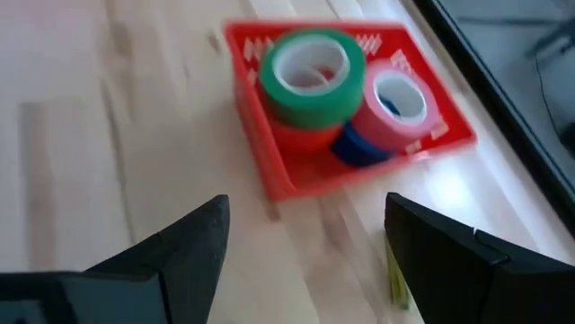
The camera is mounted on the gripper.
Distance from the fingertips to the tape rolls @ (x=313, y=74): 4.2 inches.
